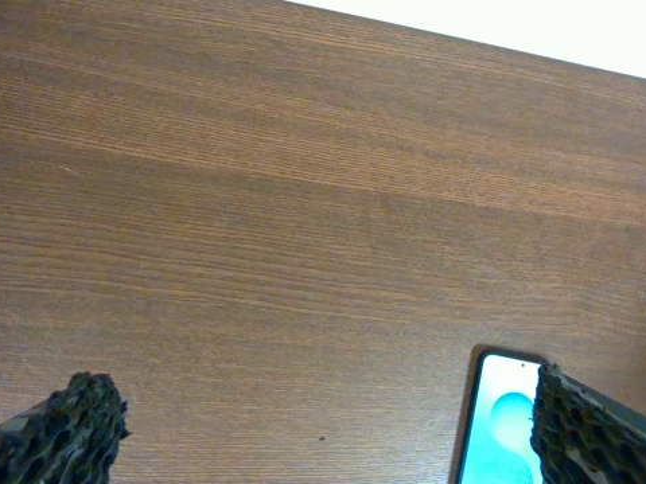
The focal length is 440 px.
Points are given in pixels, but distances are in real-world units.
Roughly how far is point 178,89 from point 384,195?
182 mm

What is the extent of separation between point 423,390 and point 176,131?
283 millimetres

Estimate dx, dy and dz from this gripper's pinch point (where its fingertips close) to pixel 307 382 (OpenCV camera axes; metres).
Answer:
(-0.013, 0.075, 0.243)

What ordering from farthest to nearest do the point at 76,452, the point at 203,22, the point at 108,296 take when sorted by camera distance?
1. the point at 203,22
2. the point at 108,296
3. the point at 76,452

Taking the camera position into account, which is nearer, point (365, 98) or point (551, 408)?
point (551, 408)

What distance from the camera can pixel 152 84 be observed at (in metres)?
0.34

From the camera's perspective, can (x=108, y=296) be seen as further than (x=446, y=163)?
No

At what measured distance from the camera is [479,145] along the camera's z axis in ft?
1.25

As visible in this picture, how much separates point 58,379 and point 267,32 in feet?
1.00

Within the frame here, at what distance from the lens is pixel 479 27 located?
376mm

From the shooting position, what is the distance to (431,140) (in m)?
0.37

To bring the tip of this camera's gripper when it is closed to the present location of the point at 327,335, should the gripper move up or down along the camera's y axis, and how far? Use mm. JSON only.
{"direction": "down", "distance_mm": 40}

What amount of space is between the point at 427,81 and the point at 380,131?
6.4cm

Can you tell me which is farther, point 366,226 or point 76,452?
point 366,226

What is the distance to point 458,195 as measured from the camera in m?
0.37

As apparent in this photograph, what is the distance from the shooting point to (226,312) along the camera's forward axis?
332 millimetres

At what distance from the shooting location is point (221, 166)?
34.0 cm

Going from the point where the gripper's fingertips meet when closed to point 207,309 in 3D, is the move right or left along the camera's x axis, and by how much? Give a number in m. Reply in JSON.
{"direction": "left", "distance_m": 0.087}

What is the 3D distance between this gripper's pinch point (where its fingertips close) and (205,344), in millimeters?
252

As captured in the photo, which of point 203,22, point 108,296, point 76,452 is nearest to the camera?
point 76,452

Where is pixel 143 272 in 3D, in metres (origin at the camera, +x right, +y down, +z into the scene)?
(-0.132, 0.022, 0.324)

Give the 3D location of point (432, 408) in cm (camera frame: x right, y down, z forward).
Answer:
(8.9, 13.6, 35.4)

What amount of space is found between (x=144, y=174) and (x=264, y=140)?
0.09m

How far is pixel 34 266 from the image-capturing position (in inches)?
12.24

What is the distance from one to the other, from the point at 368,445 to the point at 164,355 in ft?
0.56

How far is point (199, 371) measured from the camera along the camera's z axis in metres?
0.33

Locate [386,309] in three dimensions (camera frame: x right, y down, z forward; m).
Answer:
(0.052, 0.055, 0.354)
